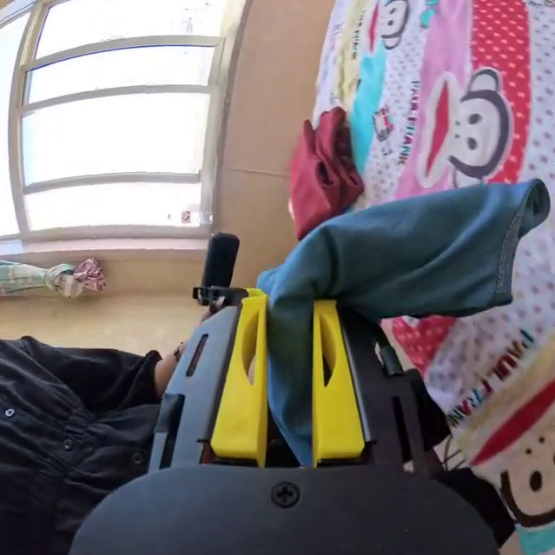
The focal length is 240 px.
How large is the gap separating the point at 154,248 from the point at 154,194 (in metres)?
0.341

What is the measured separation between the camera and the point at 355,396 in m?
0.068

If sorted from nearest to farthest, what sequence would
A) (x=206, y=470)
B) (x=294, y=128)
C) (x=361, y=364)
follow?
(x=206, y=470) → (x=361, y=364) → (x=294, y=128)

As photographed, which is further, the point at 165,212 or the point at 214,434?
the point at 165,212

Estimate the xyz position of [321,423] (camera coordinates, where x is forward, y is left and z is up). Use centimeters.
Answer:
(6.1, -1.3, -4.2)

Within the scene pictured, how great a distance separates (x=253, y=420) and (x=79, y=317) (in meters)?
1.670

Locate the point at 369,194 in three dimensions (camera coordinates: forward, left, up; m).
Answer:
(0.464, -0.186, 0.174)

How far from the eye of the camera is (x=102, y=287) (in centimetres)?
125.5

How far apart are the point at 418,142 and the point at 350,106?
26.2 cm

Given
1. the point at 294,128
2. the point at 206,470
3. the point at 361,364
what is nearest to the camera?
the point at 206,470

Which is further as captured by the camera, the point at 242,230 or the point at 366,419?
the point at 242,230

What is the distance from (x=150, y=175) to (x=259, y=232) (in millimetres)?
739

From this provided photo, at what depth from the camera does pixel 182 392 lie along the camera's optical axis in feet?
0.231

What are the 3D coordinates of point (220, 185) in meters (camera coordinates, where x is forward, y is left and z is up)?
(1.204, 0.296, 0.481)

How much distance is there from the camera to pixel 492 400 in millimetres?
191

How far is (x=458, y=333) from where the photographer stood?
258 mm

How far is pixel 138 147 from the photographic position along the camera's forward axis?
46.41 inches

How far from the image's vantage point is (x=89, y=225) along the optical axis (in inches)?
49.93

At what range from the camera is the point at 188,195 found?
136.7 cm

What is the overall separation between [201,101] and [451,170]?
1.337 meters

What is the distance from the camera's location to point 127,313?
1.289 metres

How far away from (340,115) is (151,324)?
1319 millimetres

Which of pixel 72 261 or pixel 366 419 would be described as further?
pixel 72 261
